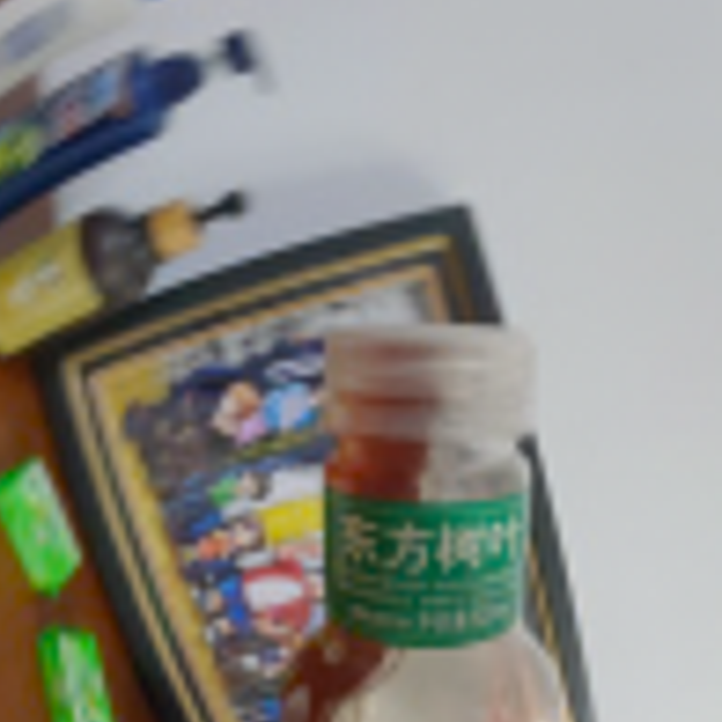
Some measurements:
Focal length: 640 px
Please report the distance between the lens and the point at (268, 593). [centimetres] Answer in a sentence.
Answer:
The point at (268, 593) appears at a camera distance of 45.3 centimetres.
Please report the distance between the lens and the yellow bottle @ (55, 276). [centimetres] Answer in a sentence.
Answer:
The camera sees the yellow bottle @ (55, 276) at a depth of 37.5 centimetres.
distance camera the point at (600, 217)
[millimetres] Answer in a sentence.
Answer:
Looking through the camera, the point at (600, 217) is about 504 millimetres away.
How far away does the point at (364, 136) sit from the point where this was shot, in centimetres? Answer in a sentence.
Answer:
In camera coordinates, the point at (364, 136) has a depth of 51.8 centimetres.
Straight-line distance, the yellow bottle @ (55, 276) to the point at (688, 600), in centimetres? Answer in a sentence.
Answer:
Between the yellow bottle @ (55, 276) and the point at (688, 600), the distance is 56.9 centimetres.
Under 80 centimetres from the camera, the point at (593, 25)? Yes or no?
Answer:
Yes.
